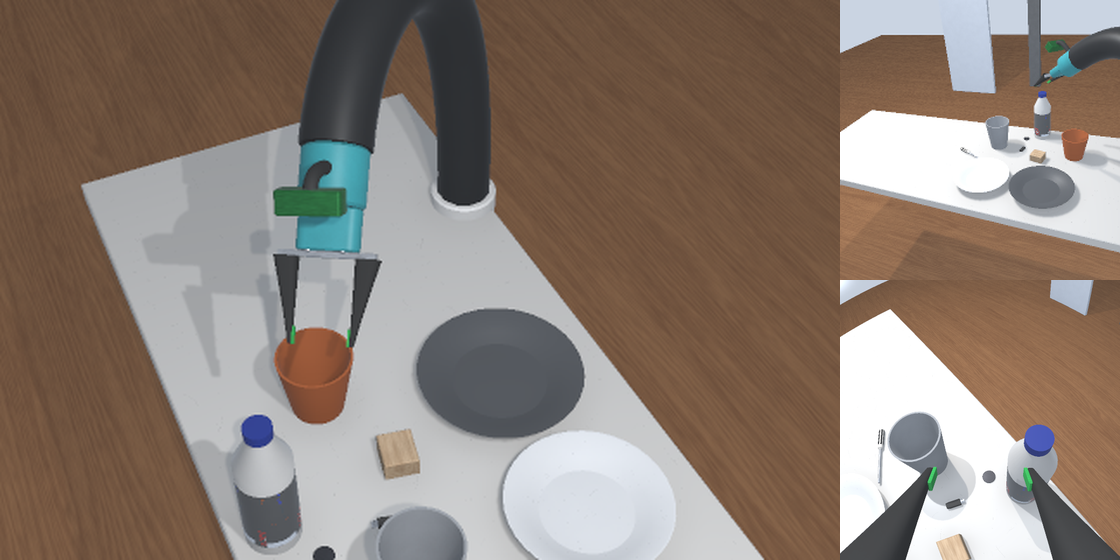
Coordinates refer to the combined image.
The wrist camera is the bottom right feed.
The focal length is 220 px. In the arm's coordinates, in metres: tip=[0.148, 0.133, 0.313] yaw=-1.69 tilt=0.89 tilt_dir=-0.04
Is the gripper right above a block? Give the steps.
Block: at (953, 548)
Going straight down, the gripper lands at: (993, 520)
Gap right in the picture ≈ -0.061 m
Gap up in the picture ≈ -0.050 m
Picture right, in the arm's axes = (cos(yaw), sin(yaw)) = (cos(-1.69), sin(-1.69)) = (-0.119, -0.993)
Picture up, in the arm's axes = (-sin(yaw), cos(yaw)) = (0.993, -0.119)
Move = gap right · picture right + gap up · picture up = -0.061 · (-0.119, -0.993) + (-0.050) · (0.993, -0.119) = (-0.042, 0.067) m
Goal = tip + move = (0.148, 0.133) + (-0.042, 0.067) = (0.106, 0.200) m
Length of the move = √((-0.042)² + 0.067²) = 0.079 m
Lined up (within 0.02 m)? 0.079 ≥ 0.02, so no
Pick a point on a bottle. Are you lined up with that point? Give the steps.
Bottle: at (1030, 458)
Going straight down, the gripper lands at: (993, 520)
Gap right in the picture ≈ 0.044 m
Gap up in the picture ≈ 0.045 m
Picture right, in the arm's axes = (cos(yaw), sin(yaw)) = (cos(-1.69), sin(-1.69)) = (-0.119, -0.993)
Picture up, in the arm's axes = (-sin(yaw), cos(yaw)) = (0.993, -0.119)
Move = gap right · picture right + gap up · picture up = 0.044 · (-0.119, -0.993) + 0.045 · (0.993, -0.119) = (0.039, -0.049) m
Goal = tip + move = (0.148, 0.133) + (0.039, -0.049) = (0.187, 0.084) m
Length of the move = √(0.039² + (-0.049)²) = 0.063 m
Lined up (within 0.02 m)? 0.063 ≥ 0.02, so no
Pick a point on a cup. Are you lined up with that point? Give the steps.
Cup: at (918, 442)
Going straight down, the gripper lands at: (993, 520)
Gap right in the picture ≈ -0.136 m
Gap up in the picture ≈ 0.135 m
Picture right, in the arm's axes = (cos(yaw), sin(yaw)) = (cos(-1.69), sin(-1.69)) = (-0.119, -0.993)
Picture up, in the arm's axes = (-sin(yaw), cos(yaw)) = (0.993, -0.119)
Move = gap right · picture right + gap up · picture up = -0.136 · (-0.119, -0.993) + 0.135 · (0.993, -0.119) = (0.150, 0.119) m
Goal = tip + move = (0.148, 0.133) + (0.150, 0.119) = (0.298, 0.252) m
Length of the move = √(0.150² + 0.119²) = 0.191 m
Lined up (within 0.02 m)? 0.191 ≥ 0.02, so no
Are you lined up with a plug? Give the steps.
Plug: at (955, 503)
Going straight down, the gripper lands at: (993, 520)
Gap right in the picture ≈ -0.065 m
Gap up in the picture ≈ 0.028 m
Picture right, in the arm's axes = (cos(yaw), sin(yaw)) = (cos(-1.69), sin(-1.69)) = (-0.119, -0.993)
Picture up, in the arm's axes = (-sin(yaw), cos(yaw)) = (0.993, -0.119)
Move = gap right · picture right + gap up · picture up = -0.065 · (-0.119, -0.993) + 0.028 · (0.993, -0.119) = (0.036, 0.061) m
Goal = tip + move = (0.148, 0.133) + (0.036, 0.061) = (0.184, 0.194) m
Length of the move = √(0.036² + 0.061²) = 0.071 m
Lined up (within 0.02 m)? 0.071 ≥ 0.02, so no
